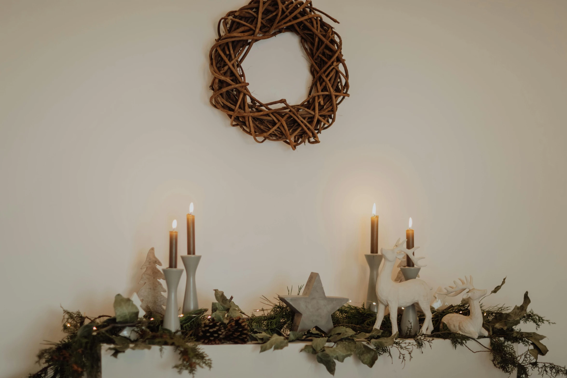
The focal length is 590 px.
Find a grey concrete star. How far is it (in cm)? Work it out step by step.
Location: (313, 306)
Endpoints: (291, 325), (341, 296)
Span in pixels = sqrt((341 - 291)^2 + (325 - 296)^2) = 58 px
Physical span ≈ 15.1 cm
Depth = focal length * physical span / span in pixels = 590 * 15.1 / 58 = 153.6 cm
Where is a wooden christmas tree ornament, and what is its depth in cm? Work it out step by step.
Location: (152, 285)
Endpoints: (150, 248), (154, 313)
Span in pixels = sqrt((154 - 150)^2 + (313 - 248)^2) = 65 px
Physical span ≈ 17.3 cm
Depth = focal length * physical span / span in pixels = 590 * 17.3 / 65 = 157.0 cm
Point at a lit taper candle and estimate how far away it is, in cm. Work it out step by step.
Location: (190, 231)
Endpoints: (191, 202), (191, 254)
Span in pixels = 254 - 202 = 52 px
Physical span ≈ 13.9 cm
Depth = focal length * physical span / span in pixels = 590 * 13.9 / 52 = 157.7 cm
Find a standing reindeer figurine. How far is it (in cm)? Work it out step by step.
Location: (401, 289)
Endpoints: (393, 246), (423, 332)
Span in pixels = sqrt((423 - 393)^2 + (332 - 246)^2) = 91 px
Physical span ≈ 24.2 cm
Depth = focal length * physical span / span in pixels = 590 * 24.2 / 91 = 156.9 cm
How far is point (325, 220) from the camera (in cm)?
181.6
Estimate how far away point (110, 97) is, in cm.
171.4
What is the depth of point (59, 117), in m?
1.677
